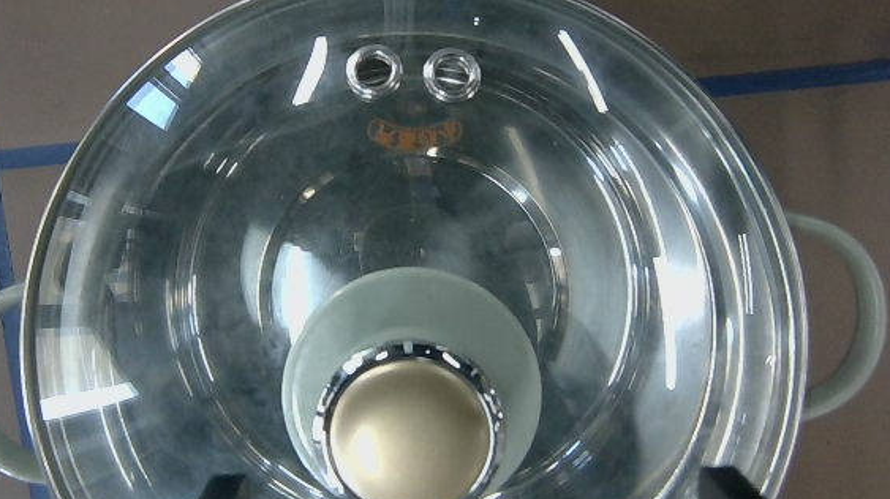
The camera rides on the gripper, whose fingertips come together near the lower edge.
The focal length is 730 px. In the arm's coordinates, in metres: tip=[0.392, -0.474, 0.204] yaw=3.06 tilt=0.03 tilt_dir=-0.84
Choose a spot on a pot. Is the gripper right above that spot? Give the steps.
Pot: pixel (478, 305)
Spot straight below the gripper: (467, 472)
Error right in the image ≈ 0.004 m
Error up in the image ≈ 0.033 m
Image right, in the arm's axes = (cos(yaw), sin(yaw)) = (cos(3.06), sin(3.06)) = (-0.997, 0.082)
Image up, in the arm's axes = (-sin(yaw), cos(yaw)) = (-0.082, -0.997)
Move = error right * image right + error up * image up = 0.004 * (-0.997, 0.082) + 0.033 * (-0.082, -0.997) = (-0.007, -0.033) m
Target = tip + move = (0.392, -0.474) + (-0.007, -0.033) = (0.385, -0.507) m
Distance to move = sqrt((-0.007)^2 + (-0.033)^2) = 0.034 m
Lined up (within 0.02 m)? 0.034 >= 0.02, so no
